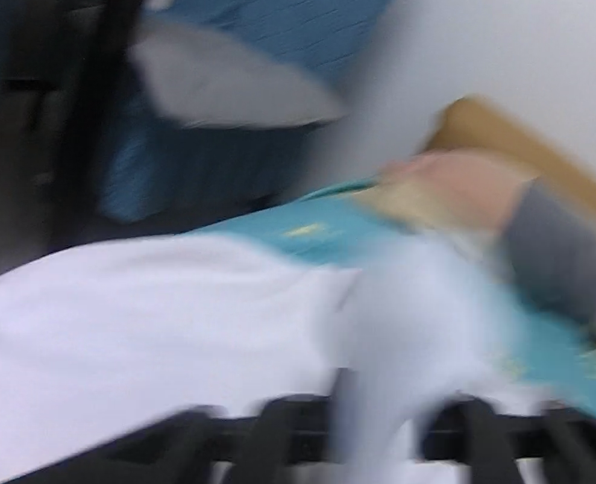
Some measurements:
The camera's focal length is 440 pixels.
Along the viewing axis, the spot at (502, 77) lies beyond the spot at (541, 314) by 0.388 meters.
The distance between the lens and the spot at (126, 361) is 0.185 meters.
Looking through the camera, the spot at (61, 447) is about 0.136 meters away.
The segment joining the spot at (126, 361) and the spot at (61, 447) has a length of 0.054 meters.
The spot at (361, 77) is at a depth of 1.012 meters.
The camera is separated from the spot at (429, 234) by 0.472 meters.
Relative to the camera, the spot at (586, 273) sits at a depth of 0.439 meters.
